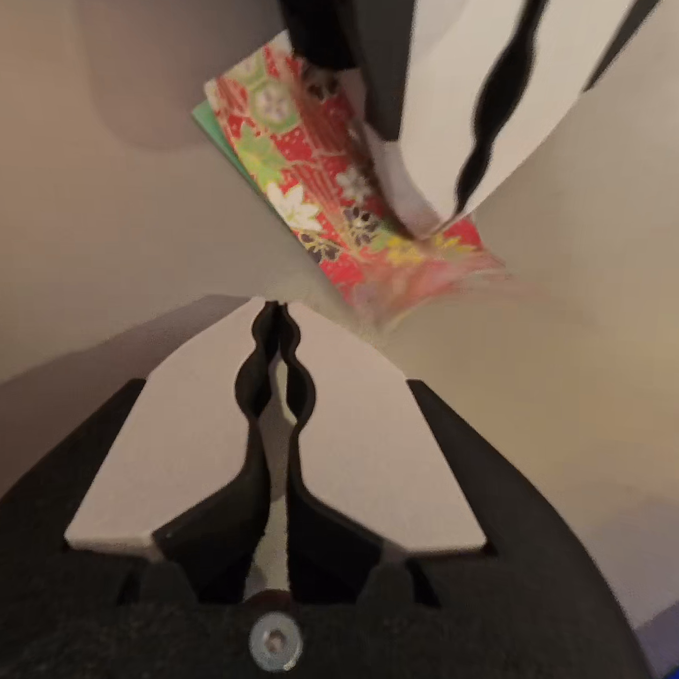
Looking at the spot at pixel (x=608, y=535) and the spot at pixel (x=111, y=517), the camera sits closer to the spot at pixel (x=111, y=517).
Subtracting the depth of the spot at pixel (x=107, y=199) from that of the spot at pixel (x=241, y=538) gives -5.5cm.
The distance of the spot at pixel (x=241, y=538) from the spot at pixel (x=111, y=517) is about 2.1cm.
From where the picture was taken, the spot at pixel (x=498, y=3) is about 9.8cm away.
